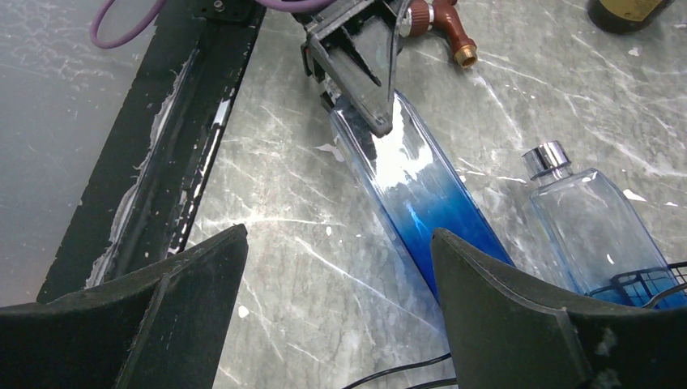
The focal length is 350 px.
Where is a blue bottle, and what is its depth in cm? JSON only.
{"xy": [402, 168], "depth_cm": 25.8}
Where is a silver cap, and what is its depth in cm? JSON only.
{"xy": [544, 158], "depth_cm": 28.7}
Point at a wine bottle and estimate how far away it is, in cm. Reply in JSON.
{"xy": [625, 18], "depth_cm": 38.0}
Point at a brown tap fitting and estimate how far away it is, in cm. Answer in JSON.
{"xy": [423, 16], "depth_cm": 38.3}
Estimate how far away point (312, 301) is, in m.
0.318
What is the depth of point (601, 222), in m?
0.257
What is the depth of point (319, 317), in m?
0.313
